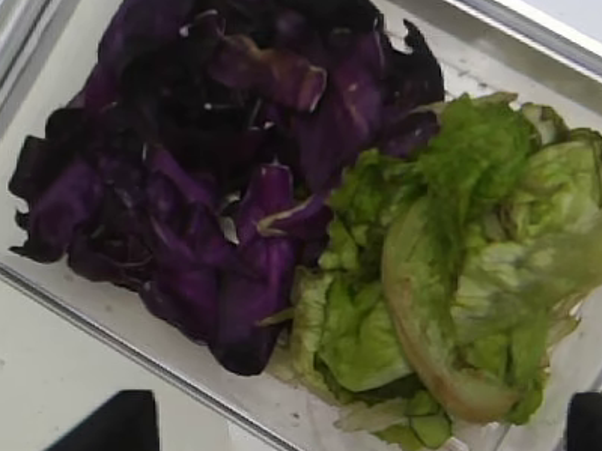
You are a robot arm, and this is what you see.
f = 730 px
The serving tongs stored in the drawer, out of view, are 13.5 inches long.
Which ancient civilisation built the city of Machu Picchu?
Machu Picchu was built by the Inca civilisation.
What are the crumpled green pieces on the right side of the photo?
They are leaves of a green leafy vegetable that resembles lettuce.
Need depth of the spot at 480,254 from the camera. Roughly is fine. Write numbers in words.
two hundred six millimetres
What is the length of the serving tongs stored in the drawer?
13.5 inches
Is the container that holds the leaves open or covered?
Open
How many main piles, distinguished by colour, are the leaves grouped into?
There are two main piles of leaves.
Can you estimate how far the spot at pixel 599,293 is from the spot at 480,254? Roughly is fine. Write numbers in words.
fifty-five millimetres
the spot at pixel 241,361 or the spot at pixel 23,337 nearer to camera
the spot at pixel 241,361
